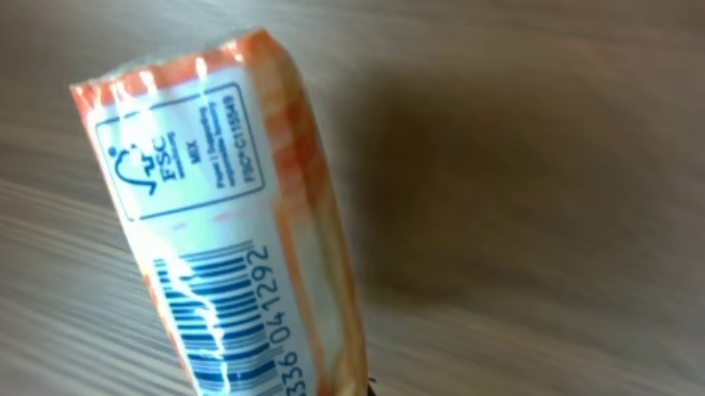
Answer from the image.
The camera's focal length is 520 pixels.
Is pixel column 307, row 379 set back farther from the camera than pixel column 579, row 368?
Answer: no
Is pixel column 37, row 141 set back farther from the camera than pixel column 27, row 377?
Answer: no
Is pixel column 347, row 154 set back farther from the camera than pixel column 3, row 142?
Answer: no
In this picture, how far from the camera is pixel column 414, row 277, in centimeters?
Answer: 12.8
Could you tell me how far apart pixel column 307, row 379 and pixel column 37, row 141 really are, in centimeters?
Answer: 14.7
